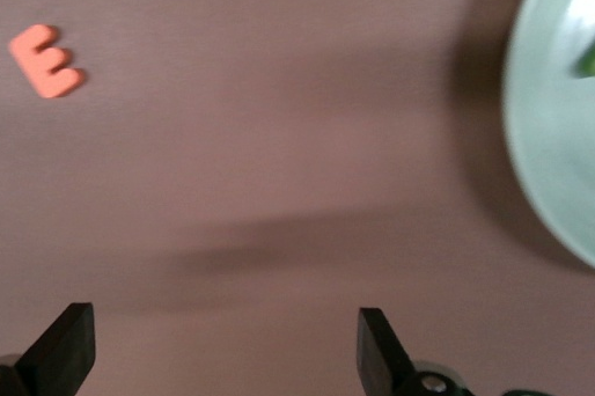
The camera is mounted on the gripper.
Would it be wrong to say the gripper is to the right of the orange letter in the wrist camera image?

No

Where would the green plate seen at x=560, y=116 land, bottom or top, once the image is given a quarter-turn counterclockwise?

Top

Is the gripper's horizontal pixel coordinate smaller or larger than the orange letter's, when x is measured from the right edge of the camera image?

Smaller

